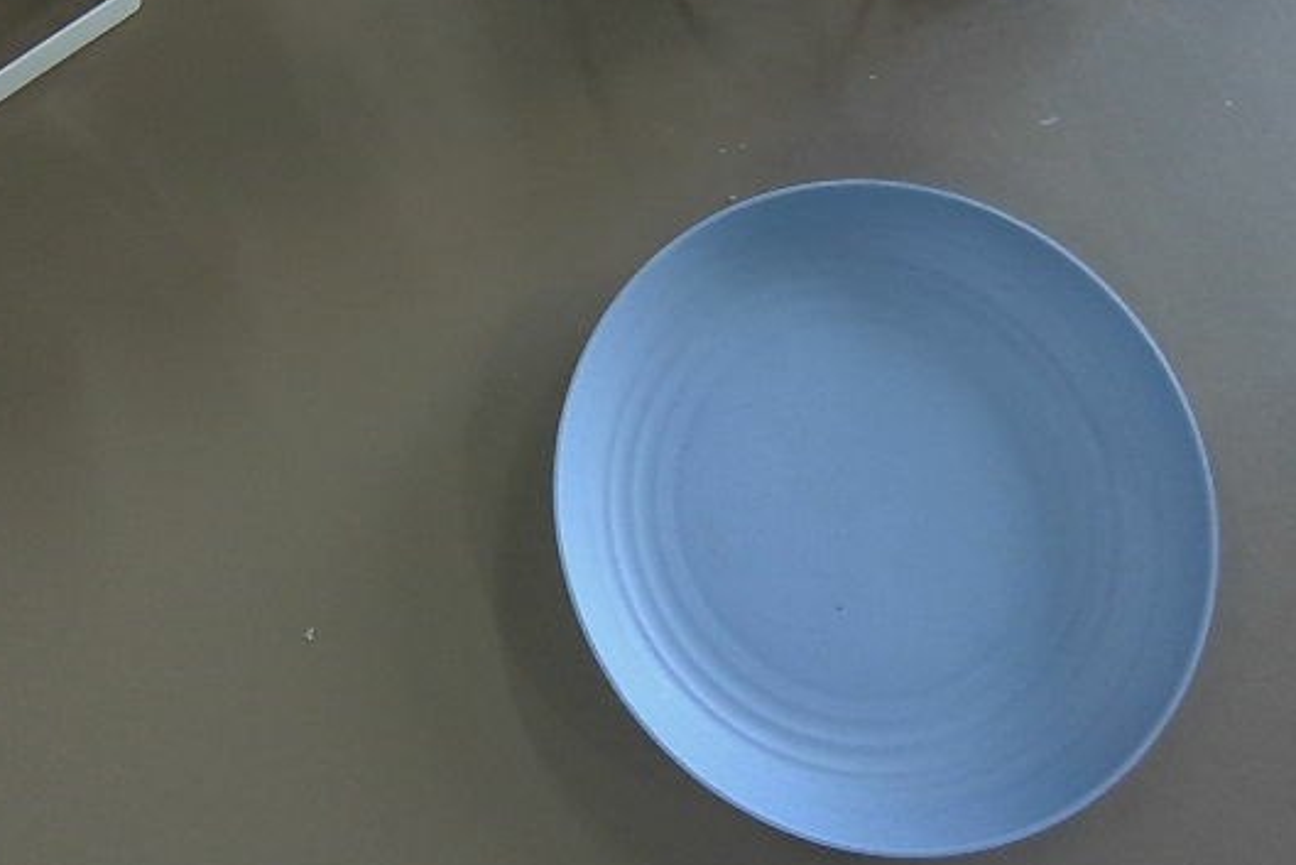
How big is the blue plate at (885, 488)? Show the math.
Physical size ≈ 22.5 cm
Edges: (886, 185), (886, 853)
Size in pixels = 853 − 185 = 668 px
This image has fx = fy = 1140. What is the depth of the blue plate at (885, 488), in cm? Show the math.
Depth = focal length × physical size / size in pixels = 1140 × 22.5 / 668 = 38.4 cm
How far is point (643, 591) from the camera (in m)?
0.386
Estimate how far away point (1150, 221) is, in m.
0.440
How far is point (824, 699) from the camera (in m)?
0.387
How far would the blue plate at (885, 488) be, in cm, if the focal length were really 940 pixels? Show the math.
Depth = focal length × physical size / size in pixels = 940 × 22.5 / 668 = 31.7 cm
